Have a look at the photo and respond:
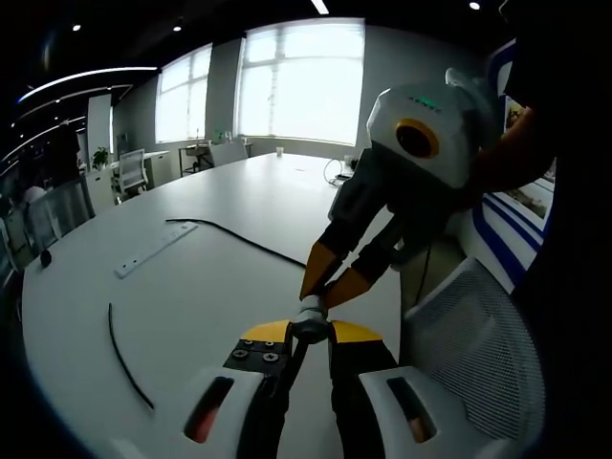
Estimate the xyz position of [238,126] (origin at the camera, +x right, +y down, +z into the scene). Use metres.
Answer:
(-1.029, -1.529, 2.536)

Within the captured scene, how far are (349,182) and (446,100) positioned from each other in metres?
0.10

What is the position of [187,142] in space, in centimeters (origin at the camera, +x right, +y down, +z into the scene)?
(-218.5, -160.0, 291.6)

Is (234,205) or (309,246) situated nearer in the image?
(309,246)

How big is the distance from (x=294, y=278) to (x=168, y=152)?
3536mm

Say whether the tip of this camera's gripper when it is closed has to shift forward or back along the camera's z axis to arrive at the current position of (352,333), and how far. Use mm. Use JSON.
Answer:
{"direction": "back", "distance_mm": 24}

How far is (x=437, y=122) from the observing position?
77mm

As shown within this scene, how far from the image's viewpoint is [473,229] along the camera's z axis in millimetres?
1647

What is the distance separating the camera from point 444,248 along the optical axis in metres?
2.09

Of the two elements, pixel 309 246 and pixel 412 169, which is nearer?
pixel 412 169

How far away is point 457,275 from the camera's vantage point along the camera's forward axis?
23.8 centimetres

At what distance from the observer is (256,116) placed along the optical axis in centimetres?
240.2

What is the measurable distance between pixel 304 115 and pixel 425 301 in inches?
98.00

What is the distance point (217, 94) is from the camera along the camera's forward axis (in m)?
2.33

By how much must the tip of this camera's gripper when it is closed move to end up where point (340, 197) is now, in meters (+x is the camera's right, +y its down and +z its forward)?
(0.021, -0.085, 0.038)

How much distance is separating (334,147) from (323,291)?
2356 mm

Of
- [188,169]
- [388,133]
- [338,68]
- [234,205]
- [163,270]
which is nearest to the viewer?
[388,133]

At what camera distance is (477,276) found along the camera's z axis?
20.5 cm

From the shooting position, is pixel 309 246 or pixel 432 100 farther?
pixel 309 246

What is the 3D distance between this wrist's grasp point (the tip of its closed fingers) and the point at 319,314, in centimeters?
0.9

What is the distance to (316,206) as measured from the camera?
748 mm

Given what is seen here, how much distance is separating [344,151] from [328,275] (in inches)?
91.54

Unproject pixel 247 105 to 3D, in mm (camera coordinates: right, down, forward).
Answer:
(-878, -1783, 2366)

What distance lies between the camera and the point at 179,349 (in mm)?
218

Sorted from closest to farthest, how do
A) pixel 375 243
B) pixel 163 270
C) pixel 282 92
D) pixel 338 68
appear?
pixel 375 243, pixel 163 270, pixel 338 68, pixel 282 92

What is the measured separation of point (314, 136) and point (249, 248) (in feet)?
7.23

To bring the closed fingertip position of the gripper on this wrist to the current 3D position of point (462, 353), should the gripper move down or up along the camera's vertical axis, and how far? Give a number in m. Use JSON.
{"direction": "down", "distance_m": 0.099}
